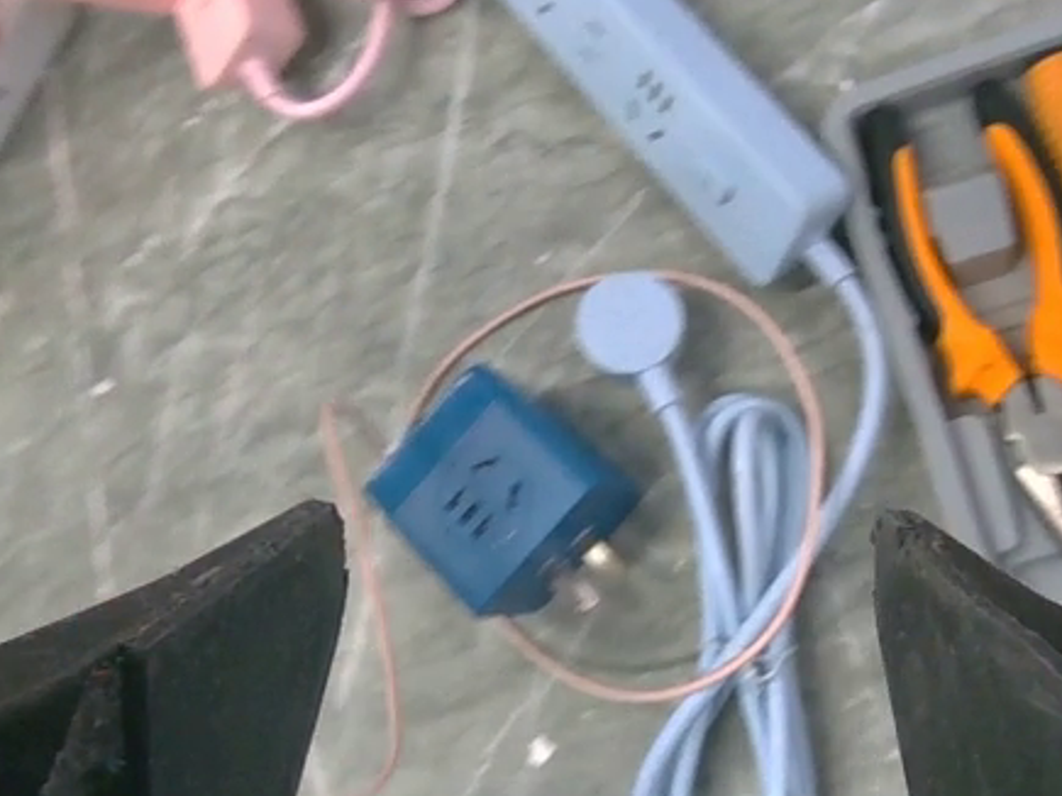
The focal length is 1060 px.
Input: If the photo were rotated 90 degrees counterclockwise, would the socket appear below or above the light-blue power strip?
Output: Below.
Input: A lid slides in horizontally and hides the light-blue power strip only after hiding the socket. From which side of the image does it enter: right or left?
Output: Left.
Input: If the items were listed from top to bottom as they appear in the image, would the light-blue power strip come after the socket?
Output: No.
